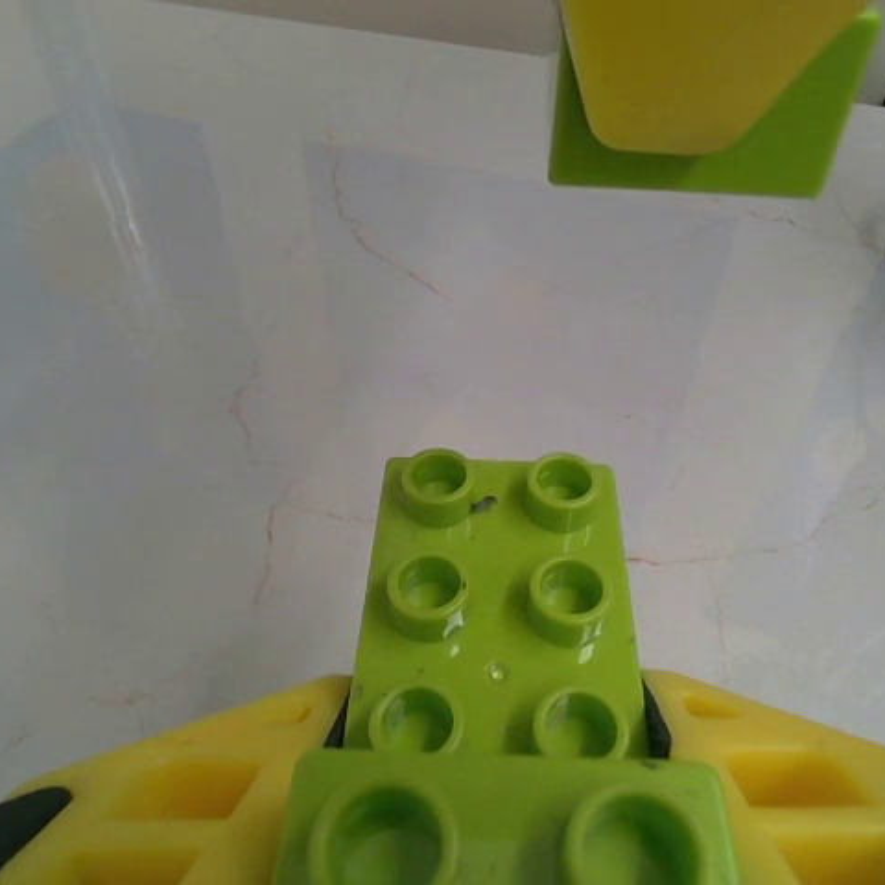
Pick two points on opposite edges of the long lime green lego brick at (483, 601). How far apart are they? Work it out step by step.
Physical span ≈ 3.1 cm
Edges: (366, 598), (632, 607)
Span in the image = √((632 − 366)² + (607 − 598)²) = 266 px
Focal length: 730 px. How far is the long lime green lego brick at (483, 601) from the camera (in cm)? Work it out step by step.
Distance = focal length × physical span / span in the image = 730 × 3.1 / 266 = 8.5 cm
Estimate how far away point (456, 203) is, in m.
0.371
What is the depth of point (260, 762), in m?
0.069
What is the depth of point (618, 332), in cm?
29.9
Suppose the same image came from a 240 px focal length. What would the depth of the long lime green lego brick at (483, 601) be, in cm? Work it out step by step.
Distance = focal length × physical span / span in the image = 240 × 3.1 / 266 = 2.8 cm
